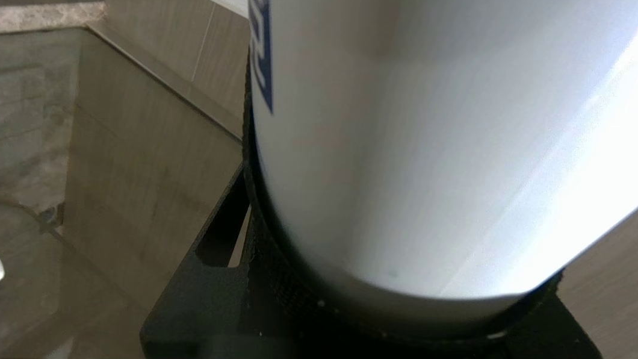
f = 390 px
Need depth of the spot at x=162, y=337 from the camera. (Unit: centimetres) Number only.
6.8
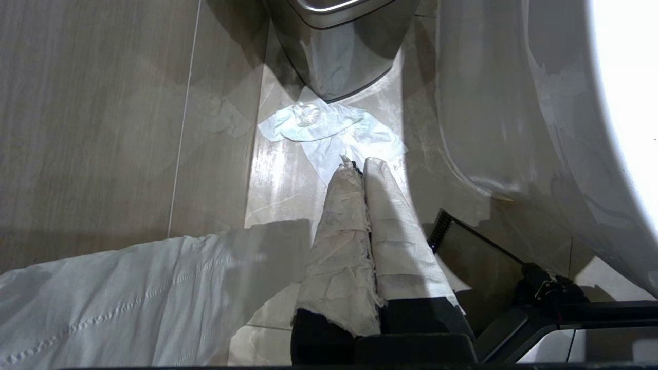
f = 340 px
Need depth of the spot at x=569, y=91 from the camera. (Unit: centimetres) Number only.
23.6
